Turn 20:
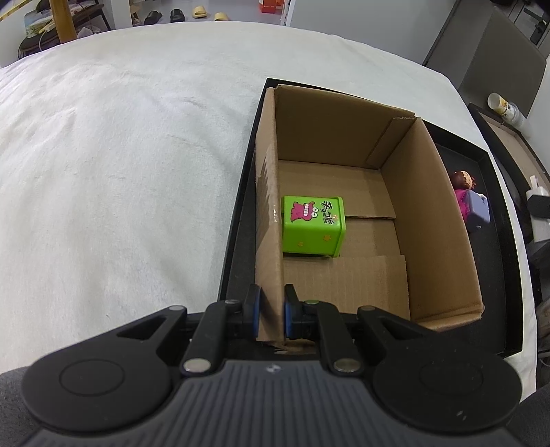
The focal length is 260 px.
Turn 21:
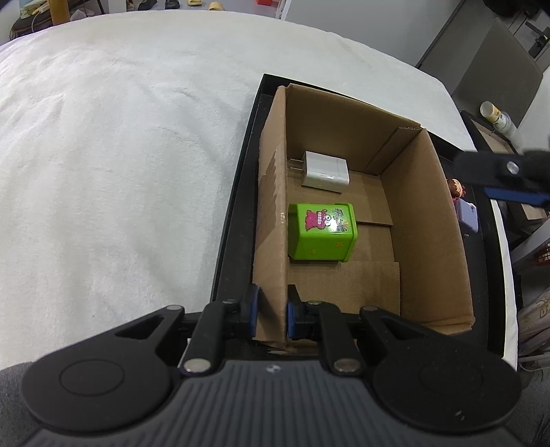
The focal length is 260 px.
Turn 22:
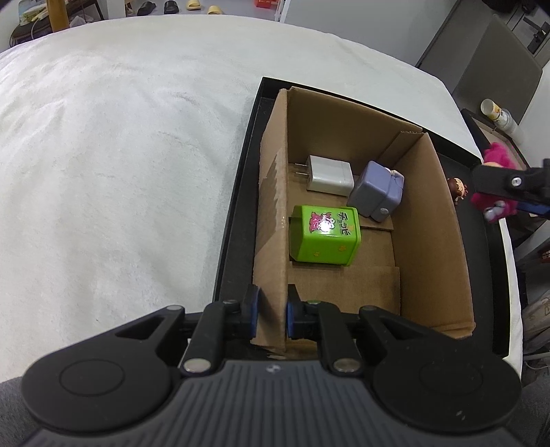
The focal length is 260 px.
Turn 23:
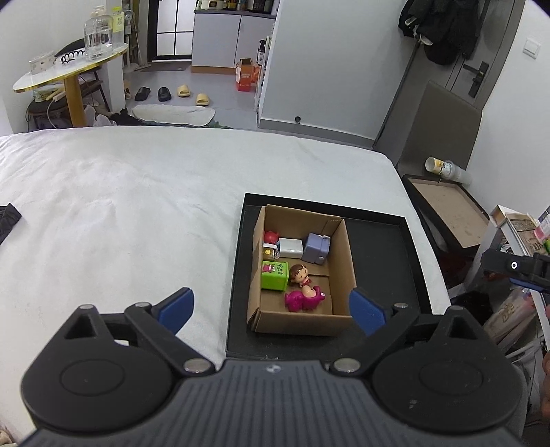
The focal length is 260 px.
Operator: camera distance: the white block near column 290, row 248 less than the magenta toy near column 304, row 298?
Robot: No
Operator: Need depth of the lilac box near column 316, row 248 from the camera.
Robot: 16.7 inches
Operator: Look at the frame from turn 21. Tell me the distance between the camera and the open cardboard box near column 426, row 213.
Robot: 7.2 inches
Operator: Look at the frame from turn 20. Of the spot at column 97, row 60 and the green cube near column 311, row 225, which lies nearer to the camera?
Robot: The green cube near column 311, row 225
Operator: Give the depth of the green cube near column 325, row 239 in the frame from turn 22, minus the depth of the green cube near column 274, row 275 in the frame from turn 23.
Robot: -7.6 inches
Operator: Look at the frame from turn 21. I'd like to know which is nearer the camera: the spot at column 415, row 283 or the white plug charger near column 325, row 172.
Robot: The spot at column 415, row 283
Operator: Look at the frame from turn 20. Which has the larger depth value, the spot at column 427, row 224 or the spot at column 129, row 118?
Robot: The spot at column 129, row 118
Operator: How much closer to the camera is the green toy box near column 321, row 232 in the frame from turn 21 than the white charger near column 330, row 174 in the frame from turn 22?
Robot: 2.0 inches
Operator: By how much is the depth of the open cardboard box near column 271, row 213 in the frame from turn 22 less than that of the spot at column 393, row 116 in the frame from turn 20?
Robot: 2.1 inches
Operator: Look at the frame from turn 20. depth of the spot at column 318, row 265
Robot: 8.0 inches
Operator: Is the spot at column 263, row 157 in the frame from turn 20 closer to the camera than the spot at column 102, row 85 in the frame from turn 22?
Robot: Yes
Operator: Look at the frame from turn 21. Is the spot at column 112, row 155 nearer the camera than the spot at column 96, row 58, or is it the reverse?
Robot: The spot at column 112, row 155
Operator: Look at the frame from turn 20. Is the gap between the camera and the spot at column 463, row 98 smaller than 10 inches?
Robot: No
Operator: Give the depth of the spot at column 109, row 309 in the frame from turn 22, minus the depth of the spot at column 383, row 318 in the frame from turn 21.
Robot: 3.3 inches
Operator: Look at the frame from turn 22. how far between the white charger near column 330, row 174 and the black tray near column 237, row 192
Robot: 3.4 inches
